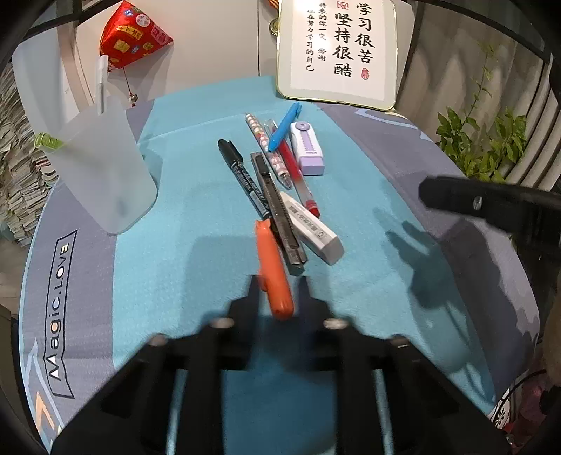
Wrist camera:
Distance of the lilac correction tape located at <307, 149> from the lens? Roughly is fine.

18cm

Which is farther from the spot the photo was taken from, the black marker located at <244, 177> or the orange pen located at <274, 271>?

the black marker

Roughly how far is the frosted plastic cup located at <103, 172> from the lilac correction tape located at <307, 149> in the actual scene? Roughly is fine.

17cm

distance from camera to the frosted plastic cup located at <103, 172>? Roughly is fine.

10cm

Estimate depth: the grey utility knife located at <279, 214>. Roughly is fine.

14cm

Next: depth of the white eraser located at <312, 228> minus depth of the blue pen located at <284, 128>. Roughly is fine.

-6cm

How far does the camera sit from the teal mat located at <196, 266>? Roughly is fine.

13cm

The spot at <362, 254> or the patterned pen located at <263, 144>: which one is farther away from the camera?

the patterned pen located at <263, 144>

